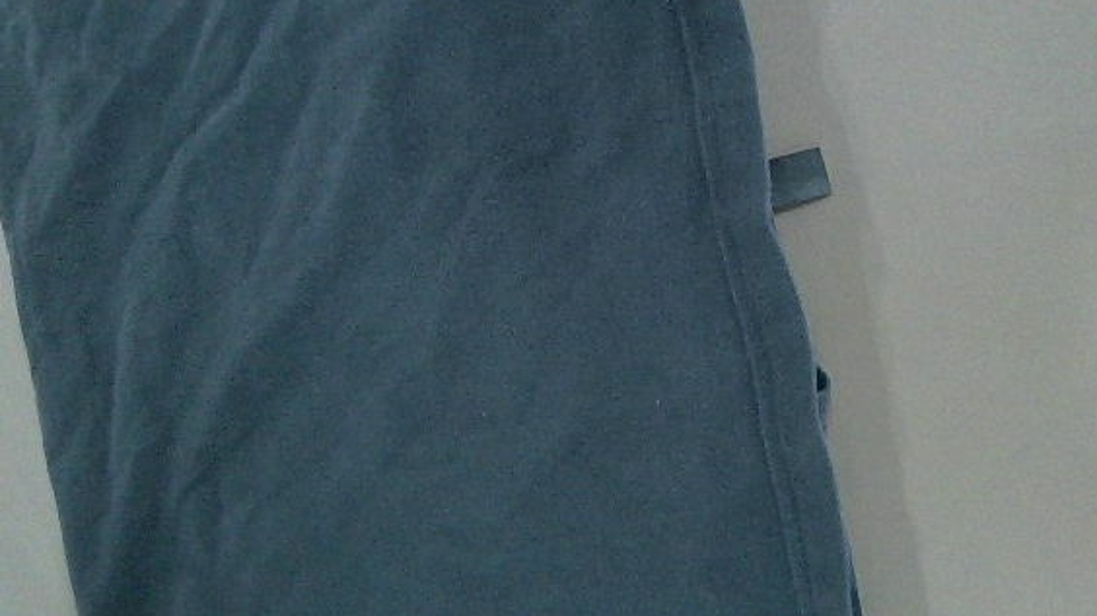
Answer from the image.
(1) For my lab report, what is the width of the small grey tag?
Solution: ~0.7in
